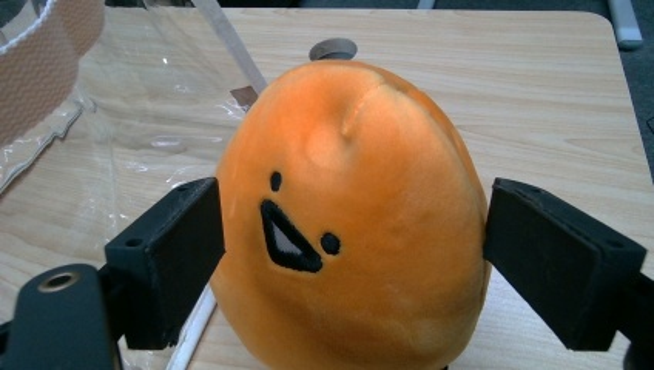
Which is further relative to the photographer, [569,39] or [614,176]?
[569,39]

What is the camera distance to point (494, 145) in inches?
9.73

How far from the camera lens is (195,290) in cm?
7.9

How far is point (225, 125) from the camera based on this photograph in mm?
303

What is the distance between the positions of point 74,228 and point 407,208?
283 millimetres

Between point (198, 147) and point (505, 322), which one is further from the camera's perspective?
point (198, 147)

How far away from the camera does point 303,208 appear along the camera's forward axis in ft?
0.295

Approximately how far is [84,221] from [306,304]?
25.4cm

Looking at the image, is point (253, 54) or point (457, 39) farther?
point (253, 54)

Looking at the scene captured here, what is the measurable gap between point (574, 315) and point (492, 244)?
0.026m

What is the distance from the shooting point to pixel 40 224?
0.270m

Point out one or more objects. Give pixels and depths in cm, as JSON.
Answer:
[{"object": "orange plush toy", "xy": [350, 224], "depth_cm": 8.6}]

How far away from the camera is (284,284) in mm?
94

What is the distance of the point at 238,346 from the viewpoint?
19.3cm

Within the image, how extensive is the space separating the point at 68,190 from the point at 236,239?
26.9 cm

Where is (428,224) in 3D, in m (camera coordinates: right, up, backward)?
(0.026, -0.010, -0.085)

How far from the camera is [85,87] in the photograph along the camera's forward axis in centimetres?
37.2

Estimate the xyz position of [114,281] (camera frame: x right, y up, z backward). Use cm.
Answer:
(-4.2, -1.9, -6.6)
